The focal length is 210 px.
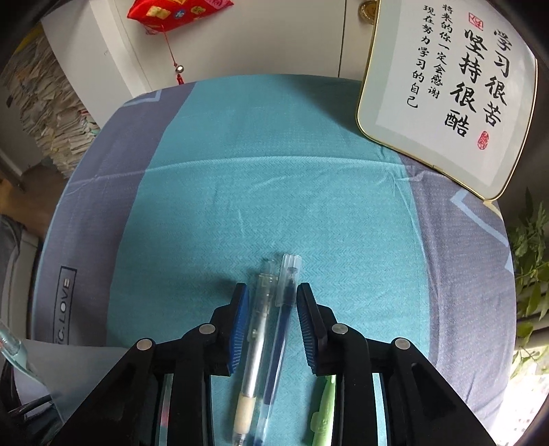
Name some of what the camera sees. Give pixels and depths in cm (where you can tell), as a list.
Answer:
- framed calligraphy (450, 93)
- clear pen (256, 343)
- green pen (323, 412): 9.1 cm
- blue pen (280, 343): 11.7 cm

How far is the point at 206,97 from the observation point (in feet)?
0.743

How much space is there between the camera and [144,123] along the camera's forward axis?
0.719ft

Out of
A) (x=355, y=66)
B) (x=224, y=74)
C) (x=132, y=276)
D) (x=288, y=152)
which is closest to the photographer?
(x=132, y=276)

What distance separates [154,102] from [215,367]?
1.151 feet

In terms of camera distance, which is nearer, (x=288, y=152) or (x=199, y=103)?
(x=288, y=152)

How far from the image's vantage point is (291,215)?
15.0 centimetres

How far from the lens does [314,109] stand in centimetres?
19.8

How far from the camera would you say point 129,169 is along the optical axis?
7.29 inches

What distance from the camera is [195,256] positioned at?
0.469ft

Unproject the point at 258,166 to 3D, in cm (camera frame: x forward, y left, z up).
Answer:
(17.0, 1.2, 5.6)

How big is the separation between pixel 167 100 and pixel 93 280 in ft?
0.855

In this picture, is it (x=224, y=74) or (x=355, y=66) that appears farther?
(x=224, y=74)

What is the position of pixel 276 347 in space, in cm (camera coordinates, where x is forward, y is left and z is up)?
(11.6, -0.2, -6.9)

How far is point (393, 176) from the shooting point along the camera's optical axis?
6.20 inches

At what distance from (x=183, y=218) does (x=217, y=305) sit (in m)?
0.073

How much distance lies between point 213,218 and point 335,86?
0.751 feet

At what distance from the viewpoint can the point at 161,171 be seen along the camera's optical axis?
178mm
